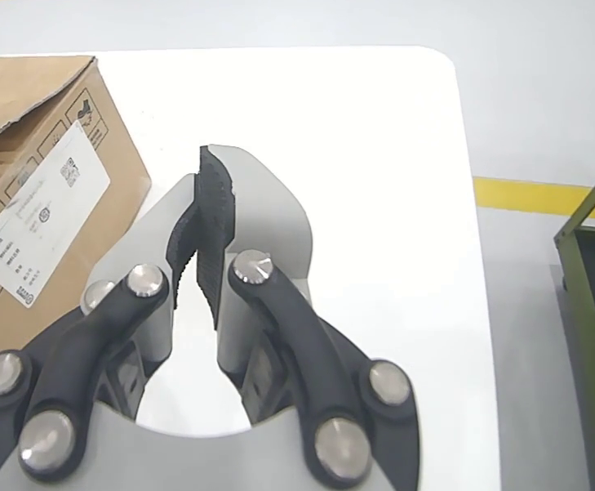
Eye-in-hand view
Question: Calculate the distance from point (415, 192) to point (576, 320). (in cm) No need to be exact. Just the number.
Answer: 64

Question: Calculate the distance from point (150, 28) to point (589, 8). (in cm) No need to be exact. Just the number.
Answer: 186

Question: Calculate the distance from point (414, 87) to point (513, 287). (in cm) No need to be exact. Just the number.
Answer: 70

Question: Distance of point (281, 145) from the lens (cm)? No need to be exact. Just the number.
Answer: 43

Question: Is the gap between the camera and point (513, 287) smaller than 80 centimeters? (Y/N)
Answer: N.

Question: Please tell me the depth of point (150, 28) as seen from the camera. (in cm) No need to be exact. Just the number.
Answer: 167

